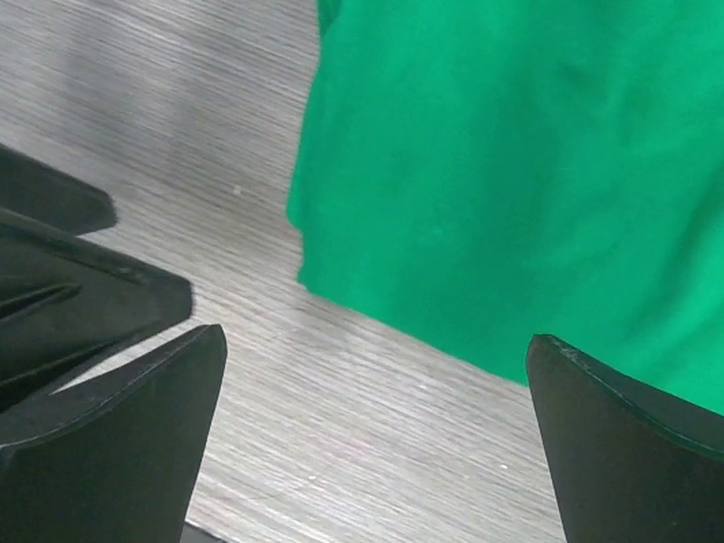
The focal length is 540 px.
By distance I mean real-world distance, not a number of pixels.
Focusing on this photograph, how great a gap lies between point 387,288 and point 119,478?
0.444 ft

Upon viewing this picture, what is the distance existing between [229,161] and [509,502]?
0.668 ft

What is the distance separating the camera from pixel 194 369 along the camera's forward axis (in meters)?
0.128

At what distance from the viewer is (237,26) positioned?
23.5 centimetres

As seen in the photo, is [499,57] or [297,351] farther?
[297,351]

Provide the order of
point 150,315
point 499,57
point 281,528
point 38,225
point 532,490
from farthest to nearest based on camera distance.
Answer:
point 281,528 → point 532,490 → point 499,57 → point 150,315 → point 38,225

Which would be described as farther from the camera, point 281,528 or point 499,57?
point 281,528

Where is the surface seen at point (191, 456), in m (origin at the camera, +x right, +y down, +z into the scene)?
(-0.040, 0.044, 0.127)

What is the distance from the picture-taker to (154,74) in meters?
0.246

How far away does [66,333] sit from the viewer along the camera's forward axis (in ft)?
0.483

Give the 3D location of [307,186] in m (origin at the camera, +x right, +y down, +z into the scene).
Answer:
(-0.022, -0.034, 0.217)

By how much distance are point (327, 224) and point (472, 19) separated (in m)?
0.092

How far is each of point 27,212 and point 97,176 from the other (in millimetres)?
50

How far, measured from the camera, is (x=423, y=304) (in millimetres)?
213

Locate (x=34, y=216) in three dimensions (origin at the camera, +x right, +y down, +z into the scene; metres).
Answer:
(-0.132, -0.022, 0.219)

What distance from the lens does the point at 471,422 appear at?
0.241 m

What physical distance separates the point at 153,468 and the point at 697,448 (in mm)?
95

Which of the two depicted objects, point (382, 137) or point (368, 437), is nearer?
point (382, 137)

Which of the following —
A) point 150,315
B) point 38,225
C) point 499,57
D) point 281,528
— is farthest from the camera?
point 281,528

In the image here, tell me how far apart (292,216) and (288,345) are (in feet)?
0.214

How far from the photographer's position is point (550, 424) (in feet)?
0.417

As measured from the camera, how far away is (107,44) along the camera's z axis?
249 millimetres

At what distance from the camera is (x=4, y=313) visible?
136 mm
